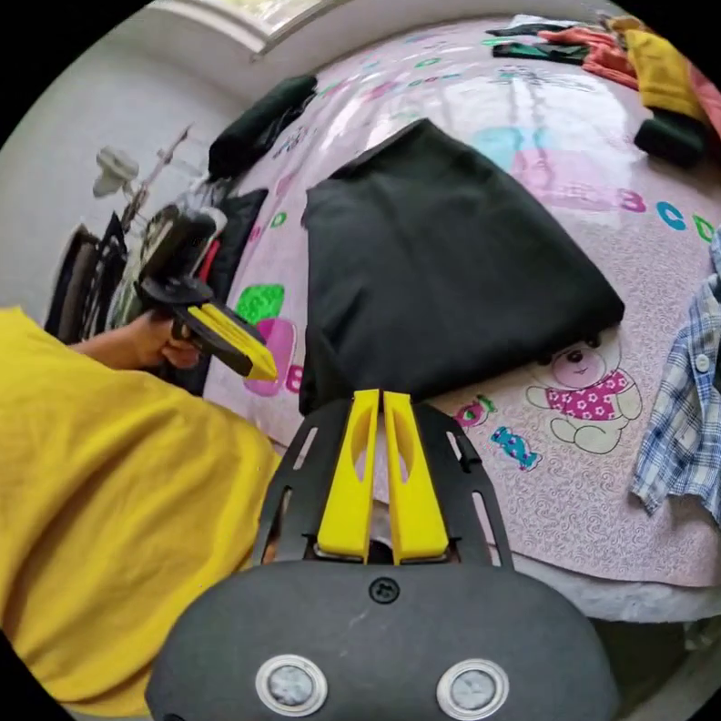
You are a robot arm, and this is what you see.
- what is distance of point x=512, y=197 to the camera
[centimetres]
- 18.9 centimetres
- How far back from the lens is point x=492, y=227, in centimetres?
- 19.6 centimetres
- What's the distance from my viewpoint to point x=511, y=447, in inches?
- 6.6 inches
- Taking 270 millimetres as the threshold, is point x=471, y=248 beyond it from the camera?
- no
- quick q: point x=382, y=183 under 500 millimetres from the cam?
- yes
